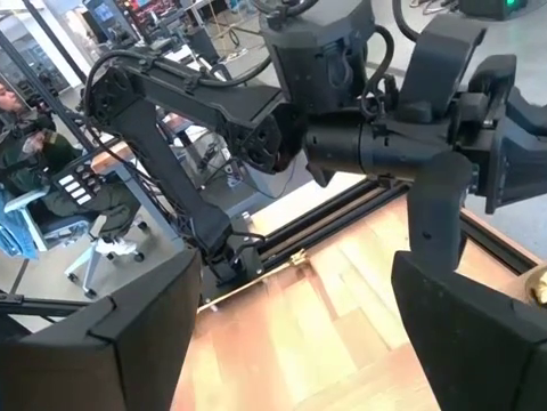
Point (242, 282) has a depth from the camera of 65.8 centimeters.
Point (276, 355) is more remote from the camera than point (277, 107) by 25.0 centimeters.
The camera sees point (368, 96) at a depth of 26.1 centimeters.
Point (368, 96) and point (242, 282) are 46.7 centimeters apart.
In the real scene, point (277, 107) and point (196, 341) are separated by 48.0 centimeters, point to point.
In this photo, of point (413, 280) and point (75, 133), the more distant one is point (75, 133).
